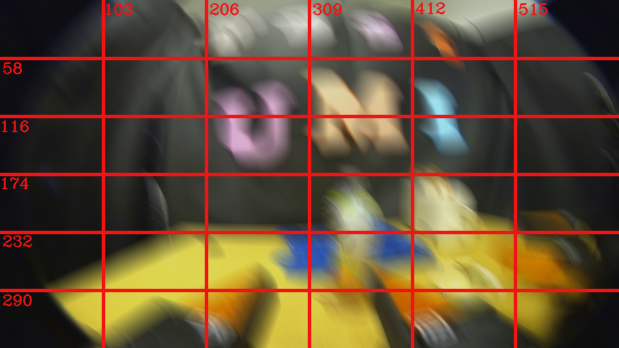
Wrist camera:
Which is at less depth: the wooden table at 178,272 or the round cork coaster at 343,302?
round cork coaster

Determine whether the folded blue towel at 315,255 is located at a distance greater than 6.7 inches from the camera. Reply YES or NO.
YES

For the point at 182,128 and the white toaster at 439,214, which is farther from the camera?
point at 182,128

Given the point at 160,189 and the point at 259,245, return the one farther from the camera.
point at 160,189

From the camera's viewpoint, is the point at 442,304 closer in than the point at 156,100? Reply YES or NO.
YES

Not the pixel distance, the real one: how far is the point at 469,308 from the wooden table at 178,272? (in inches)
15.7

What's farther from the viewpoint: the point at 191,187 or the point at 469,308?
point at 191,187

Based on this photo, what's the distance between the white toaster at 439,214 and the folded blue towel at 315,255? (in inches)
11.1

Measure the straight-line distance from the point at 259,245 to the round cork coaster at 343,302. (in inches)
11.8

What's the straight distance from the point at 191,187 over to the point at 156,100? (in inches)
15.5

